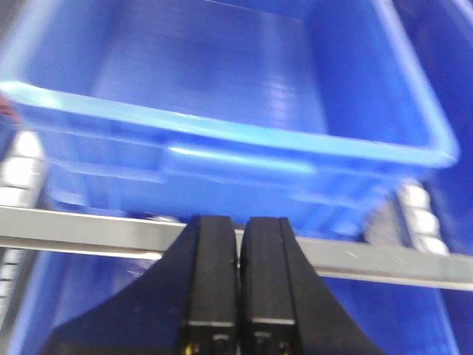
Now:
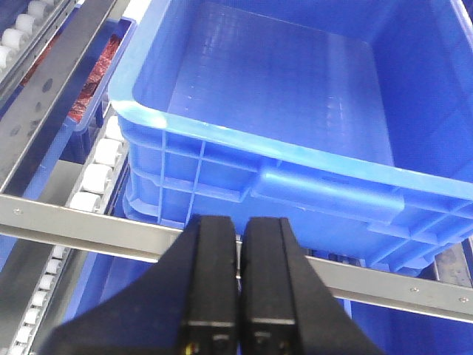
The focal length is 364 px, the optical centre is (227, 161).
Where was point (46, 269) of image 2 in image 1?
[0, 276]
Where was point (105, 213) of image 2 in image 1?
[33, 207]
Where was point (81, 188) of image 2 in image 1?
[5, 183]
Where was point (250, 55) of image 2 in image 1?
[183, 37]
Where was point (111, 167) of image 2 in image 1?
[38, 160]
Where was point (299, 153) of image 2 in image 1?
[203, 125]
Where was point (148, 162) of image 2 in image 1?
[57, 147]
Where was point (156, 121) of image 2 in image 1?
[49, 101]
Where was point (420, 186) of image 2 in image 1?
[324, 149]
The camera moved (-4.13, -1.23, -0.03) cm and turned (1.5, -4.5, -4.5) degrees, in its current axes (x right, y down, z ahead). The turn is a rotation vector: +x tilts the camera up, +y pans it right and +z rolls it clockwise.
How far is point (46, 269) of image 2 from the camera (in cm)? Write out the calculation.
In image 1: (0, 276)
Lens distortion: small
Corrected for the turn = (0, 276) rotated by (-1.5, 4.5, 4.5) degrees = (28, 265)
Shift in x = 28 - 46 = -18 px
Pixels from centre = 28 - 227 = -199 px
Depth = (focal length * move right - pixels from centre * move ahead) / shift = (364 * (-4.13) - (-199) * (-0.03)) / (-18) = (-1503.32 - 5.97) / (-18) = -1509.29 / (-18) = 83.8 cm
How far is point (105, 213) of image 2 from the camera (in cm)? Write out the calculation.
In image 1: (33, 207)
Lens distortion: small
Corrected for the turn = (33, 207) rotated by (-1.5, 4.5, 4.5) degrees = (65, 201)
Shift in x = 65 - 105 = -40 px
Pixels from centre = 65 - 227 = -162 px
Depth = (focal length * move right - pixels from centre * move ahead) / shift = (364 * (-4.13) - (-162) * (-0.03)) / (-40) = (-1503.32 - 4.86) / (-40) = -1508.18 / (-40) = 37.7 cm
